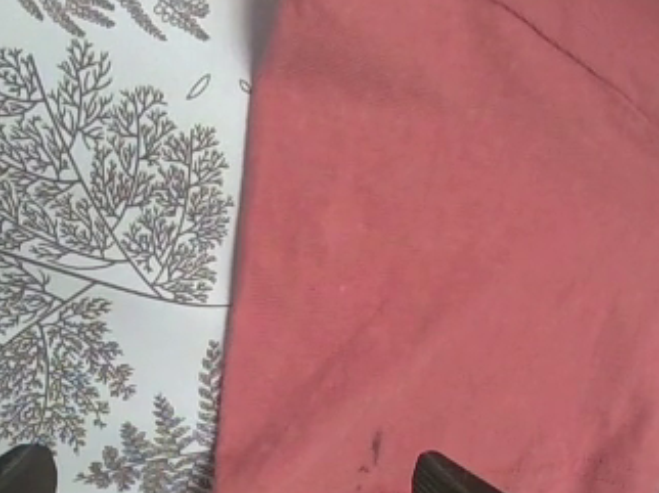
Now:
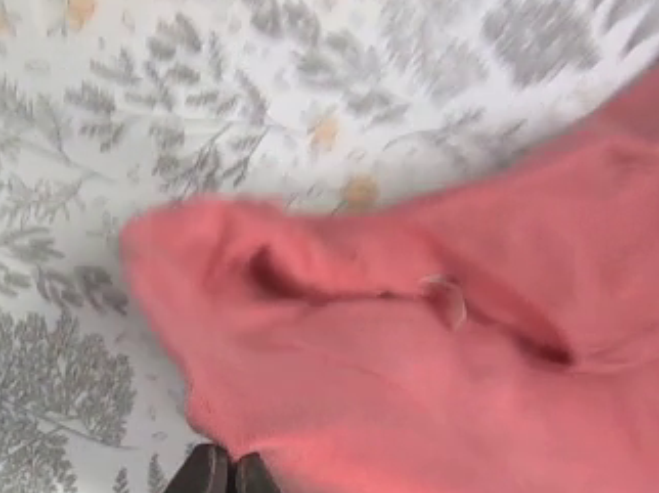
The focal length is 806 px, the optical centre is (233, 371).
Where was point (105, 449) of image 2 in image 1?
[180, 312]
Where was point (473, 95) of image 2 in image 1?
out of view
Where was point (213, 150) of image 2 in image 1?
out of view
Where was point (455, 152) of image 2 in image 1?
out of view
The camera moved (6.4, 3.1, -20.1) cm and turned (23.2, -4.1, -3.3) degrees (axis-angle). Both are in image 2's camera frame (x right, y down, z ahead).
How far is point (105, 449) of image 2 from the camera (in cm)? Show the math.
In image 1: (180, 312)
Lens distortion: small
Corrected for the turn = (180, 312) rotated by (-23.2, 4.1, 3.3) degrees = (231, 647)
Shift in y = 647 − 449 = 198 px
Pixels from centre = 647 − 371 = 276 px
Depth = (focal length × move down − pixels from centre × move ahead) / shift = (806 × 3.1 − 276 × (-20.1)) / 198 = (2498.6 − (-5547.6)) / 198 = 8046.2 / 198 = 40.6 cm
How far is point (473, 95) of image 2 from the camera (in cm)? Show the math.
In image 1: out of view, so can't triangulate
Depth ≈ 44.4 cm
